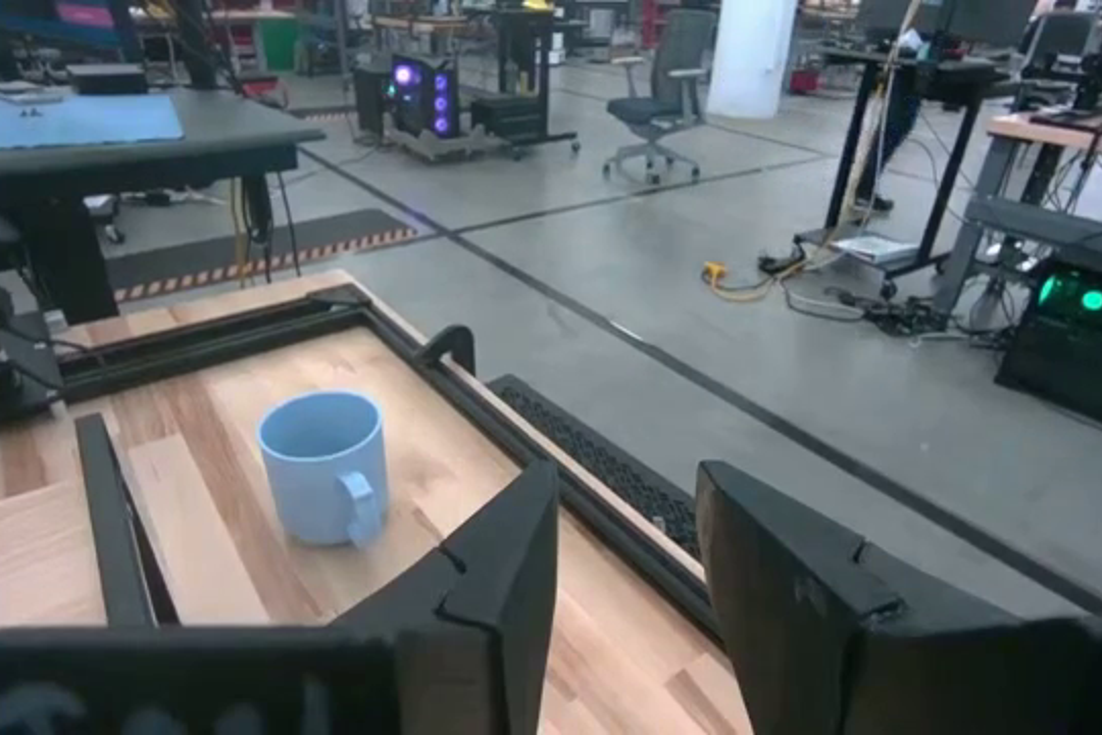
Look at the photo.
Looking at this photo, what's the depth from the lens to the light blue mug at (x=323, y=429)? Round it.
I'd estimate 51 centimeters.
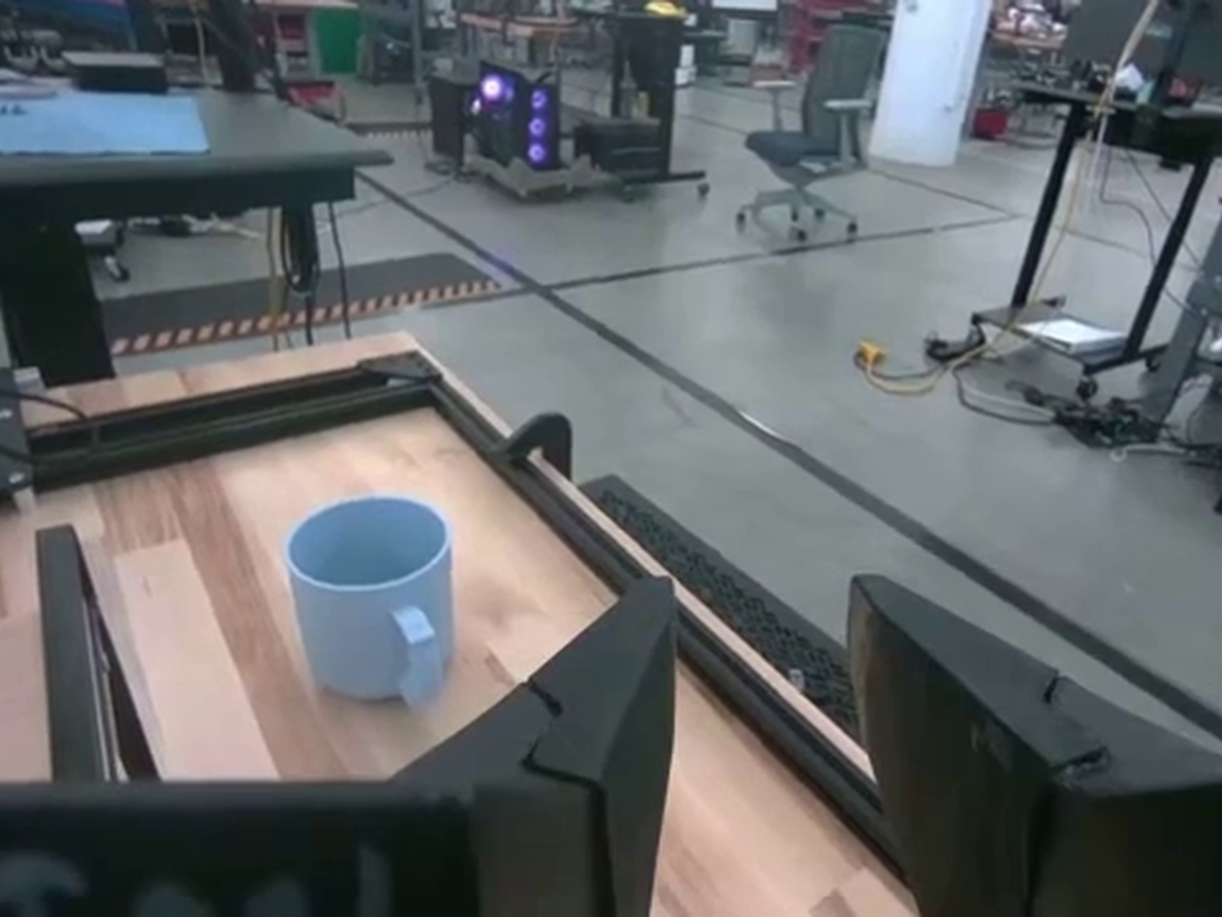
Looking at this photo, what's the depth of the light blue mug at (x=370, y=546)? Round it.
I'd estimate 48 centimeters.
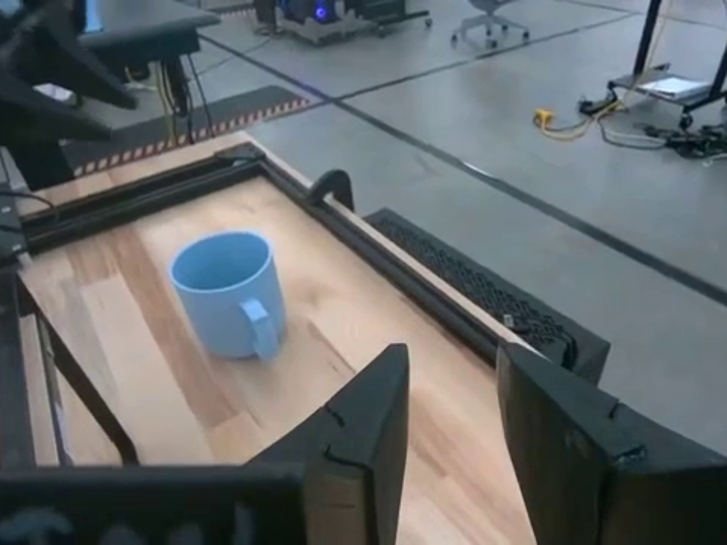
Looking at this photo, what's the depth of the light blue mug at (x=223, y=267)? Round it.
I'd estimate 46 centimeters.
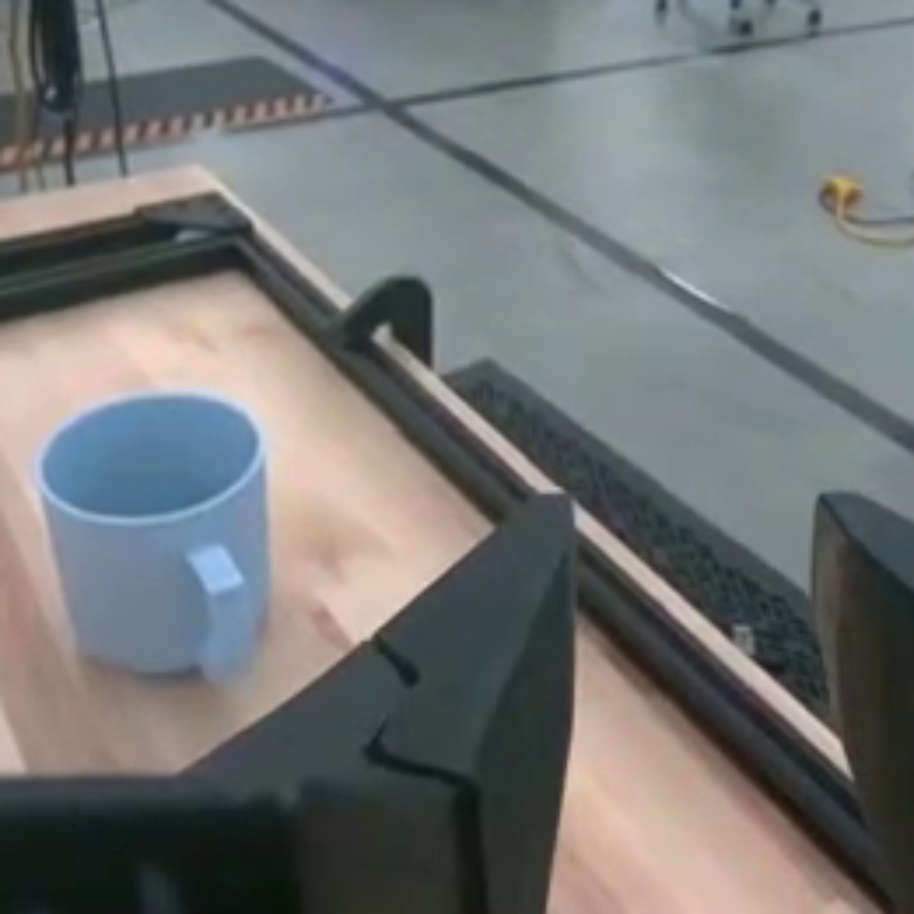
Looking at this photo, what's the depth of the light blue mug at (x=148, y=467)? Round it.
I'd estimate 48 centimeters.
